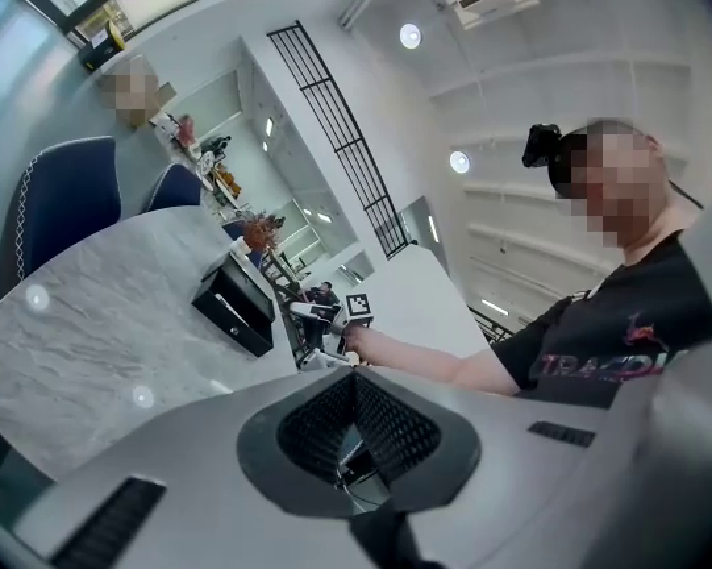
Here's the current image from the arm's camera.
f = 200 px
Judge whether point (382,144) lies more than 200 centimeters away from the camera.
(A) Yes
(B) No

(A) Yes

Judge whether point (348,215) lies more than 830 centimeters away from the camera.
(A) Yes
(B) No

(B) No

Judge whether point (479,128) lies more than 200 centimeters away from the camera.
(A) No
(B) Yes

(B) Yes

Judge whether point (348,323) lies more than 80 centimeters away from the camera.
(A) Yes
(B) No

(B) No

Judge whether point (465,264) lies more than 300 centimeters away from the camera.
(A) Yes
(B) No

(A) Yes

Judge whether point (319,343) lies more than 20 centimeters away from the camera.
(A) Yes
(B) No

(A) Yes

